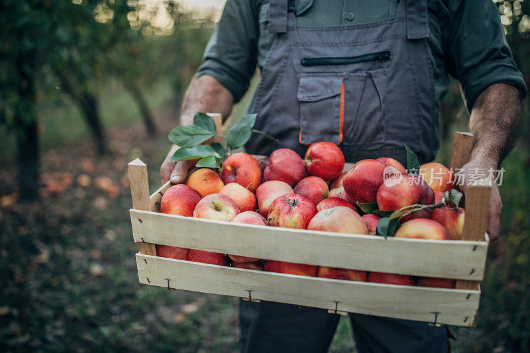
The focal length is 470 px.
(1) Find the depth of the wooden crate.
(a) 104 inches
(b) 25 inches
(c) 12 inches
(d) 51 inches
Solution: (b)
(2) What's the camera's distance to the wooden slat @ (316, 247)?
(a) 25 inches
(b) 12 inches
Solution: (a)
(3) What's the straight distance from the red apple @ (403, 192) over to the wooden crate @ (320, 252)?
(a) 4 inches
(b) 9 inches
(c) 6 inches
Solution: (c)
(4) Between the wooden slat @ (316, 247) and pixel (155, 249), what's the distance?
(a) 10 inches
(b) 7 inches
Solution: (a)
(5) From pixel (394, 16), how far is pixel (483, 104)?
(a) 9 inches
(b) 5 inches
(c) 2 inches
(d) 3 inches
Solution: (a)
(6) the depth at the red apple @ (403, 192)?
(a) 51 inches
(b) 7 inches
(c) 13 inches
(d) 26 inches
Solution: (d)
